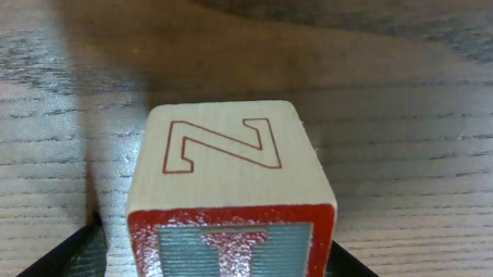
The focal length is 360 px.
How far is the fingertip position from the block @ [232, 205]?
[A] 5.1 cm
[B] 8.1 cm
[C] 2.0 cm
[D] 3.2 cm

[A] 5.1 cm

